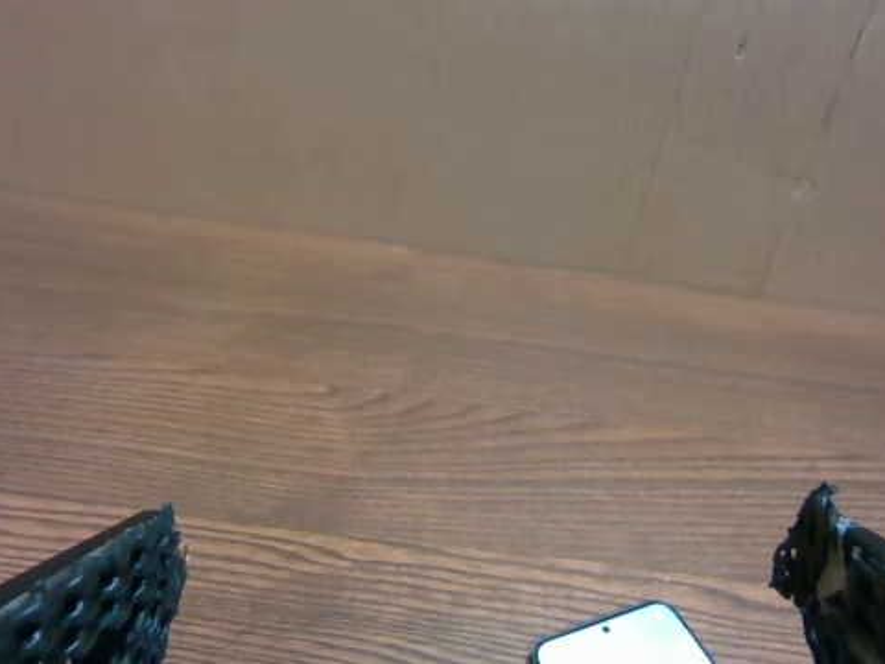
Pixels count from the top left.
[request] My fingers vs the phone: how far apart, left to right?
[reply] right by 78mm
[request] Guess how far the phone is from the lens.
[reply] 261mm
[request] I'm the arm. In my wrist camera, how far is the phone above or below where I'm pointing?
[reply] down by 162mm
